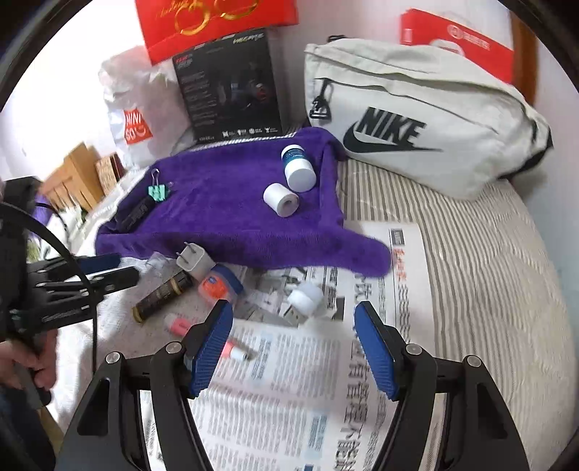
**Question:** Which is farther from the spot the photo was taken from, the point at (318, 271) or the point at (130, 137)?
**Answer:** point at (130, 137)

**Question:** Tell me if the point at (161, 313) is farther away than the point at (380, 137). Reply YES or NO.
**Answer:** NO

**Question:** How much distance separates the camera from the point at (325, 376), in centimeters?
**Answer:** 14.2

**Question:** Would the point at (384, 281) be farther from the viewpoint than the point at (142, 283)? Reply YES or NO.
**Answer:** NO

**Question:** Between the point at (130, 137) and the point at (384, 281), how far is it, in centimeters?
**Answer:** 54.5

